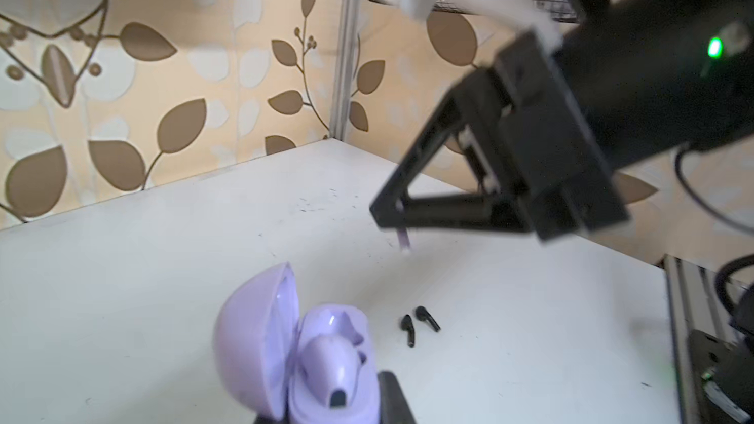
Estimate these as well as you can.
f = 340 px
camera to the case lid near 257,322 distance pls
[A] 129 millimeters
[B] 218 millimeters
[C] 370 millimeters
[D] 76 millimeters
[D]
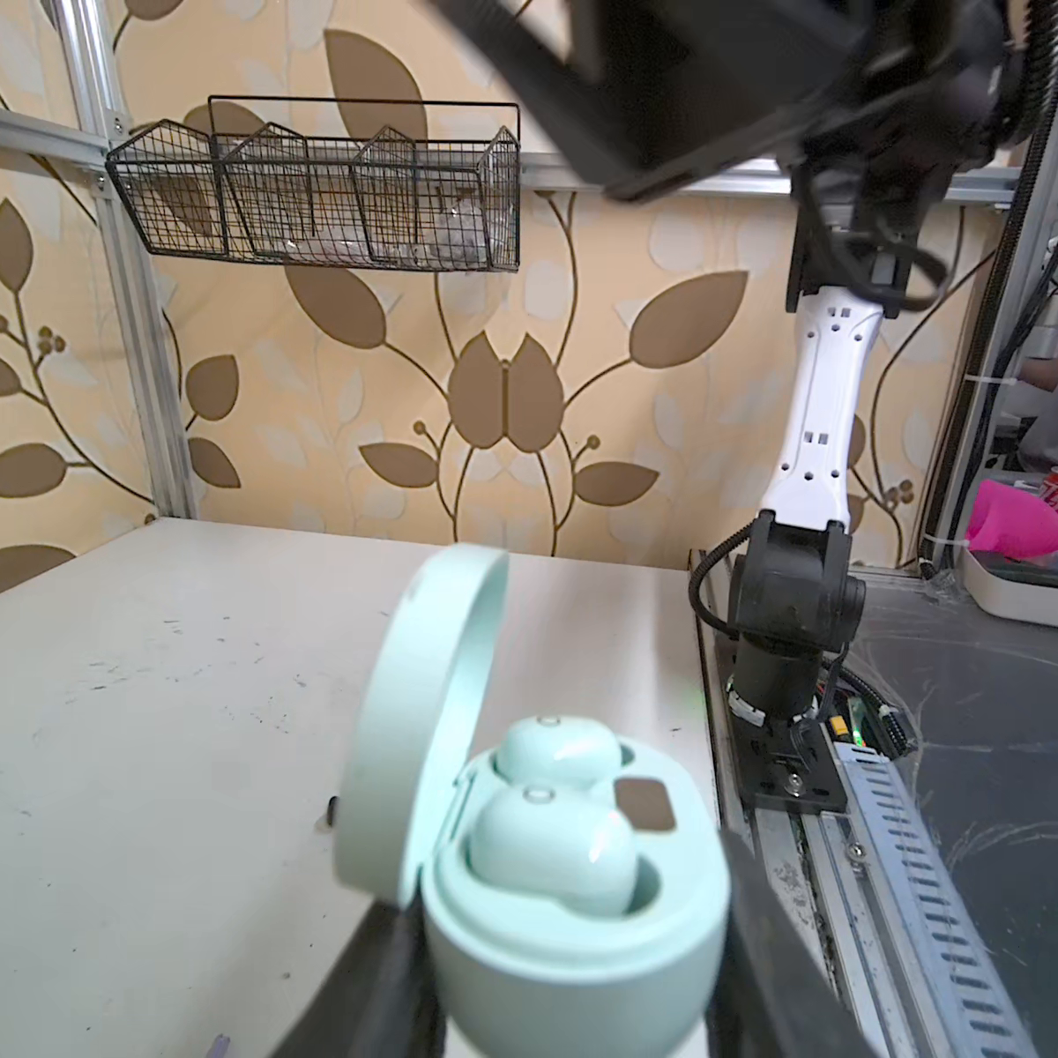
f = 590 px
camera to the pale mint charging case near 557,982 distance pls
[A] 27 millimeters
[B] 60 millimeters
[B]
